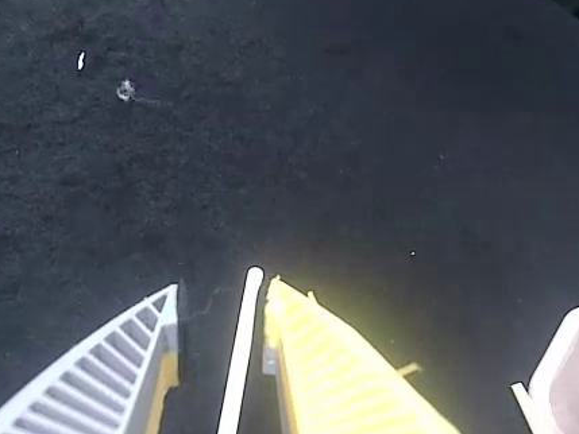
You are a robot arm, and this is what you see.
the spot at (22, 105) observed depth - 20.9 cm
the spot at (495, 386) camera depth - 23.7 cm
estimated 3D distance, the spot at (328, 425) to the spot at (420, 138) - 20.8 cm
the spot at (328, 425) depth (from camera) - 9.4 cm
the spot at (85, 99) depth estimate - 22.0 cm
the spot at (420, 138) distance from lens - 28.4 cm
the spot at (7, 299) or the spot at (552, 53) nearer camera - the spot at (7, 299)
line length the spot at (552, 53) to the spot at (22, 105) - 28.3 cm
